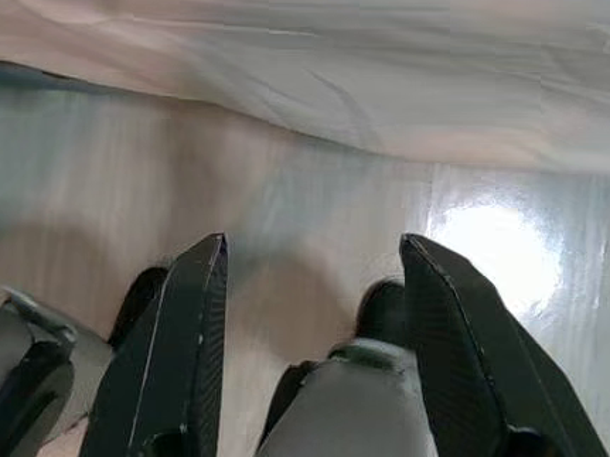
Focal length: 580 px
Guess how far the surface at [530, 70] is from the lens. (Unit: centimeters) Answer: Approx. 27.4 cm
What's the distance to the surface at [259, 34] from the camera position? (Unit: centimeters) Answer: Approx. 26.6 cm
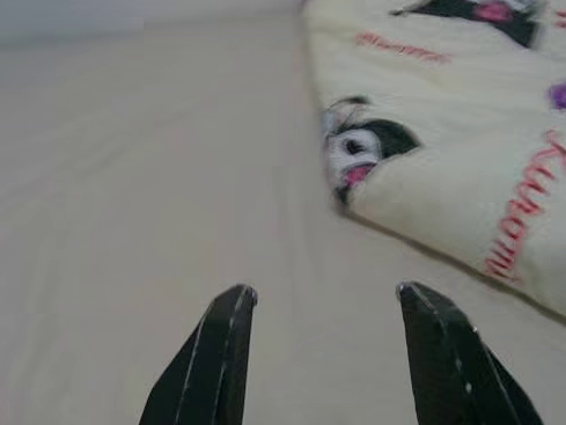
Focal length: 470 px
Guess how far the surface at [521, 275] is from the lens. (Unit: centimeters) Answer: Approx. 39.4 cm
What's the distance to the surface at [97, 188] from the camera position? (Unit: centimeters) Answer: Approx. 60.3 cm
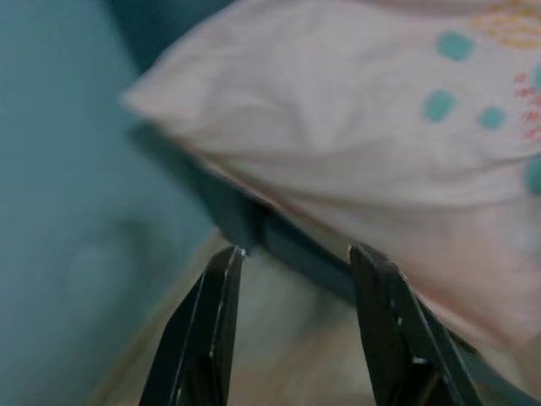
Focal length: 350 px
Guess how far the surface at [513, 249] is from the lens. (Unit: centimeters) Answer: Approx. 25.5 cm
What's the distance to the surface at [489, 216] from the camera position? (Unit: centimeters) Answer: Approx. 24.8 cm
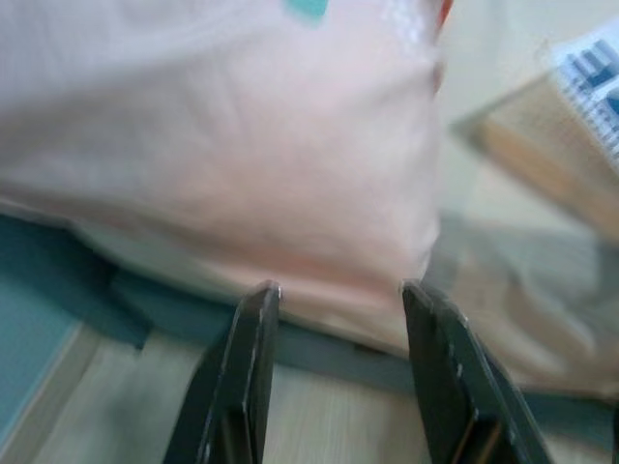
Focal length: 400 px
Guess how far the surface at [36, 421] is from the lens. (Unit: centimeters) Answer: Approx. 53.7 cm
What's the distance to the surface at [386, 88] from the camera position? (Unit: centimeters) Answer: Approx. 18.0 cm
